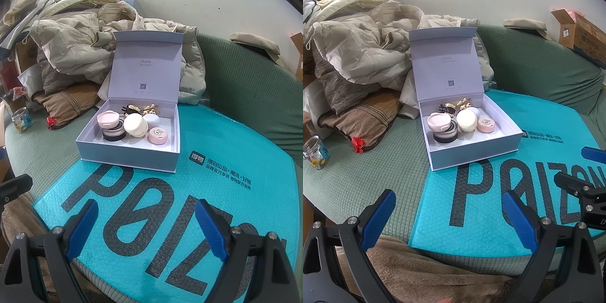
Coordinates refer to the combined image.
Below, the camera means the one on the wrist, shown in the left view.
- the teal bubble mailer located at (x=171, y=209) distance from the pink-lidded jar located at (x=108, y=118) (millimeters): 256
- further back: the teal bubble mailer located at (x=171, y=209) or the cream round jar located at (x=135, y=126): cream round jar
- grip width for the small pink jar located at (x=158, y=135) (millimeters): 48
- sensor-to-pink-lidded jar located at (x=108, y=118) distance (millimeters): 338
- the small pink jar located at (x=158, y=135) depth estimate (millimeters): 342
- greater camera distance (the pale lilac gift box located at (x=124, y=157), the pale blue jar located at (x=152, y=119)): pale blue jar
